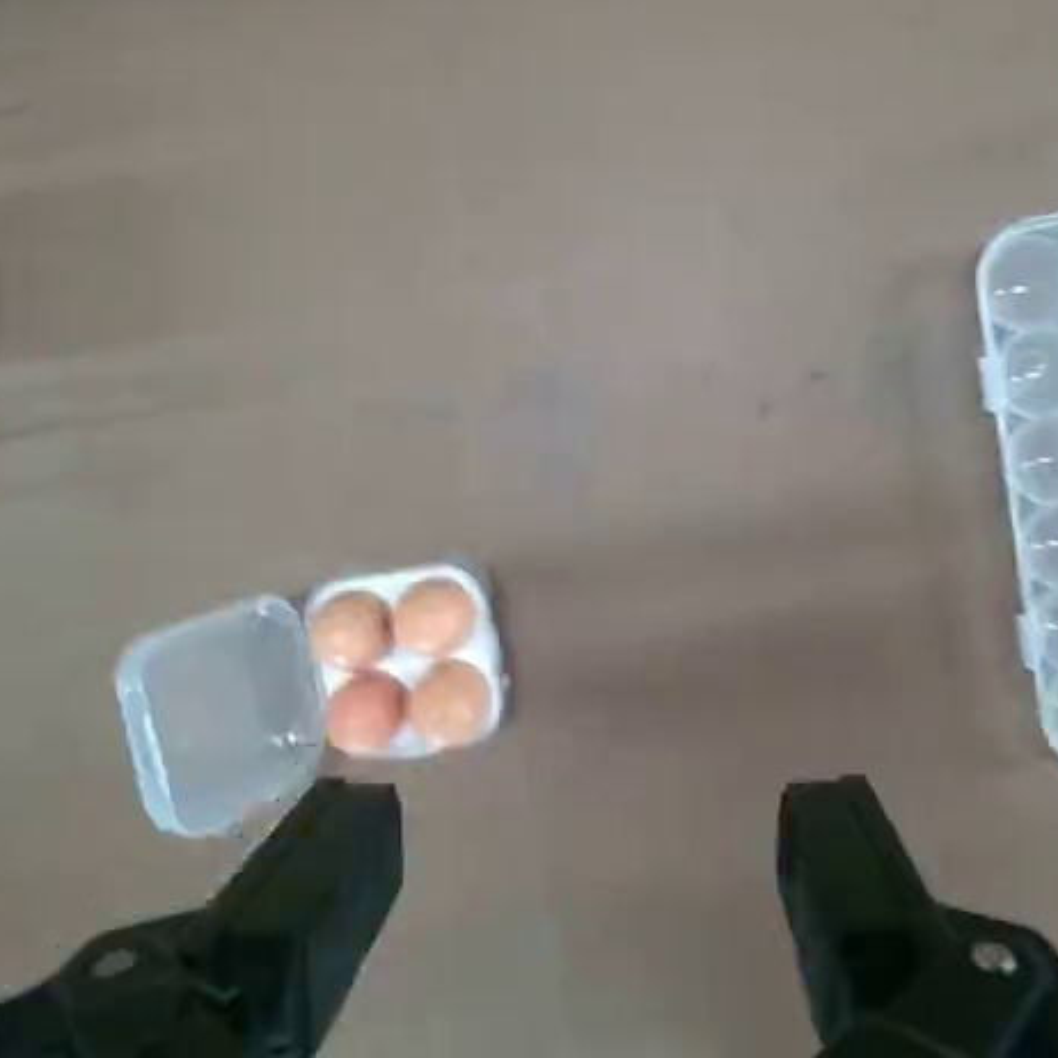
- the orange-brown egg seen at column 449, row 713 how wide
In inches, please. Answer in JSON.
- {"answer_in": 1.7}
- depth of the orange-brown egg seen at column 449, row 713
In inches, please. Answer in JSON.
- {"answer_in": 18.5}
